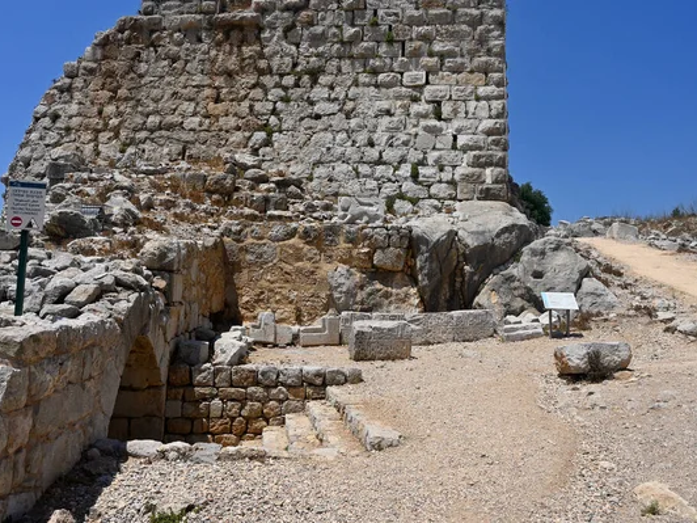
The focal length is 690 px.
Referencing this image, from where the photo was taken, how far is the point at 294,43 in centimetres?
1395

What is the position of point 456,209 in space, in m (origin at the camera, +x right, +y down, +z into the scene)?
(1.98, -0.96, 12.62)

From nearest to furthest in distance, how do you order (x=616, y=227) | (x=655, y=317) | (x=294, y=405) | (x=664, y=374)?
1. (x=664, y=374)
2. (x=294, y=405)
3. (x=655, y=317)
4. (x=616, y=227)

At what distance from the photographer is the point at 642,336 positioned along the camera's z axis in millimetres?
10041

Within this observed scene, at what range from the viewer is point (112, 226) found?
32.2ft

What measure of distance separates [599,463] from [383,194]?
8493mm

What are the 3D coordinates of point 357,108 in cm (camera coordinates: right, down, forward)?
(17, -300, 1344)

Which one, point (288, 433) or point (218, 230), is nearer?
point (288, 433)

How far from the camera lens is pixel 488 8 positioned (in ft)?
43.8

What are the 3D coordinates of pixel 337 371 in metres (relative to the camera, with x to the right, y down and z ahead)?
(-0.14, 1.40, 8.76)

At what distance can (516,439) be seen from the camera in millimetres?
5800

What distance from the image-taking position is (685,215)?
29.3m

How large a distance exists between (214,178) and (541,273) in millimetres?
6083

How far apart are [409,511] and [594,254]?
36.2ft

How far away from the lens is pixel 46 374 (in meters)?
4.42

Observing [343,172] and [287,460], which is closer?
[287,460]

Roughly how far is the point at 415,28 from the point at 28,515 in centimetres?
1155

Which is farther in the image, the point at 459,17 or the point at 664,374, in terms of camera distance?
the point at 459,17

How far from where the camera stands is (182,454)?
18.9 ft

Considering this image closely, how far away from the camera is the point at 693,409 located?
5862mm

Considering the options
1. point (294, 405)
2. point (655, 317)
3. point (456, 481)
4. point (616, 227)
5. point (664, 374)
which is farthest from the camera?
point (616, 227)

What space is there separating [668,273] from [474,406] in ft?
29.6

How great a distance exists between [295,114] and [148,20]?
3.81 m
